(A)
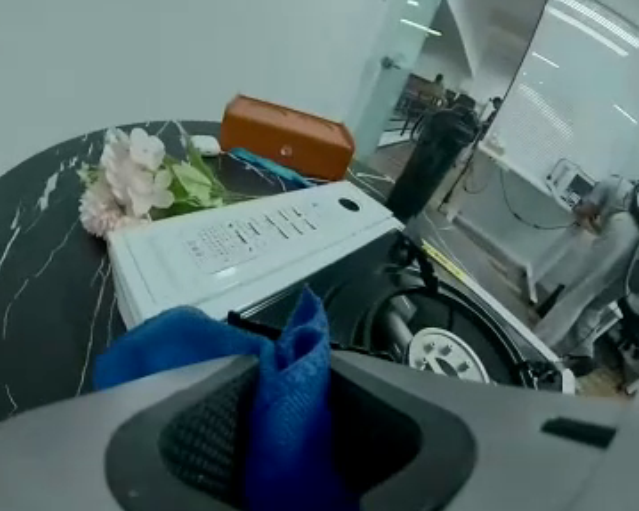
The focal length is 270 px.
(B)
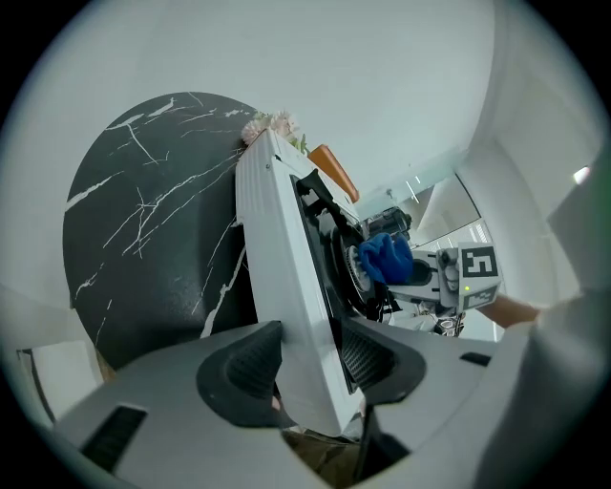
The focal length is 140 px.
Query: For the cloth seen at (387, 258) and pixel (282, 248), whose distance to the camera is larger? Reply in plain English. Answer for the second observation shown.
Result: Of the cloth seen at (387, 258) and pixel (282, 248), the more distant from the viewpoint is the cloth seen at (387, 258).
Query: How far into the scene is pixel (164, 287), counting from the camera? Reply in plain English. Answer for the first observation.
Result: The estimated depth of pixel (164, 287) from the camera is 130 mm.
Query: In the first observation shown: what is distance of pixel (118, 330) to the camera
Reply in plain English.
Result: The z-distance from the camera to pixel (118, 330) is 174 mm.
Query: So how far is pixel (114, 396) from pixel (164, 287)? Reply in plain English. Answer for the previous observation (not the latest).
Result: The vector from pixel (114, 396) to pixel (164, 287) has a length of 77 mm.
